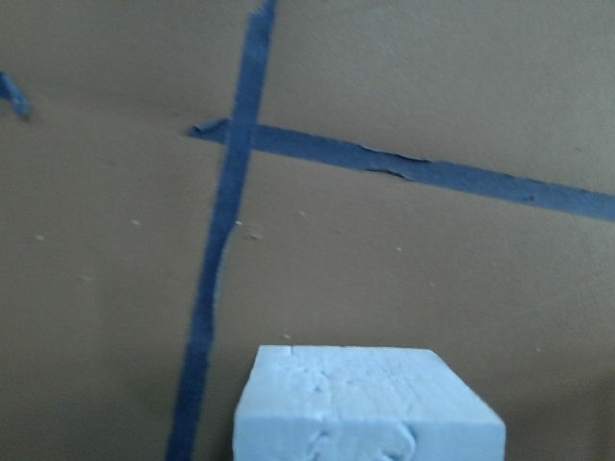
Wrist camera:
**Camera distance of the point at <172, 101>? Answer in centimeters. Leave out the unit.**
16.5

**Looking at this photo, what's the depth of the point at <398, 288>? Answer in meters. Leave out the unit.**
0.168

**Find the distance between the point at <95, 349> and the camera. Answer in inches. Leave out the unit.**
6.4

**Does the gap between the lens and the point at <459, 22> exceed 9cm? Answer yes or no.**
Yes.

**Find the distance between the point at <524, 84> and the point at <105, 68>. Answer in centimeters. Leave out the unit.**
15.8

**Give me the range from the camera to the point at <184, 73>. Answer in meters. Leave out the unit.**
0.166

